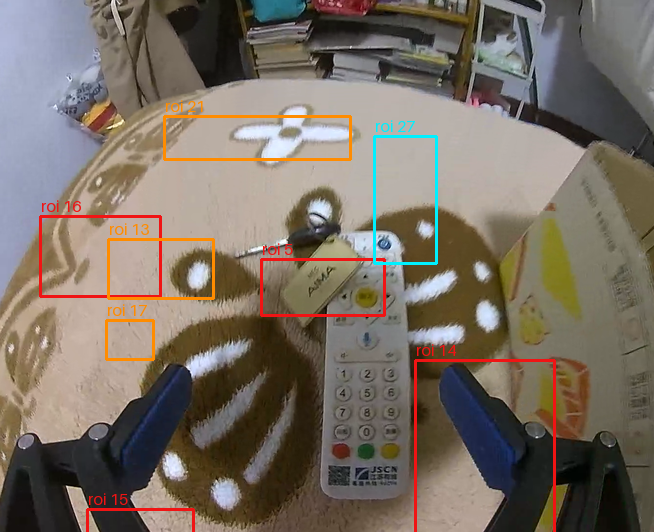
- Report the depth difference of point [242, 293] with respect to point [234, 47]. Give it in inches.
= -25
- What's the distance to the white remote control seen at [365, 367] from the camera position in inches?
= 6
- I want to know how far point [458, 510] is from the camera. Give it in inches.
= 4
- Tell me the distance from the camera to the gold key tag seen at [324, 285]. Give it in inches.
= 7
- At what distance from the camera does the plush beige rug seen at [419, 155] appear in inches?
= 9
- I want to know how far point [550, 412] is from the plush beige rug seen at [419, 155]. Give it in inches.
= 8
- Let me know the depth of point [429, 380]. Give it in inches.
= 6
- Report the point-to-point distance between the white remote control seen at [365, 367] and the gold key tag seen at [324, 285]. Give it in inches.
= 2
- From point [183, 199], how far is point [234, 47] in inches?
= 37
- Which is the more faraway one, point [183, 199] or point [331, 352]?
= point [183, 199]
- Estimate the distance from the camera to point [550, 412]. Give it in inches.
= 4
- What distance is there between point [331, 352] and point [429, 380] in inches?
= 2
